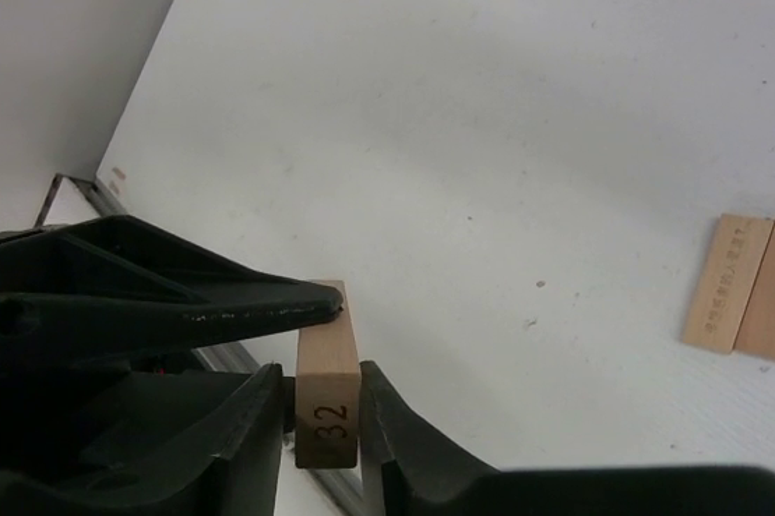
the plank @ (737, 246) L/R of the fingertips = right
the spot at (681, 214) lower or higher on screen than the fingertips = higher
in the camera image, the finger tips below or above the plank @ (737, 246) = below
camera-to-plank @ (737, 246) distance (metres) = 0.29
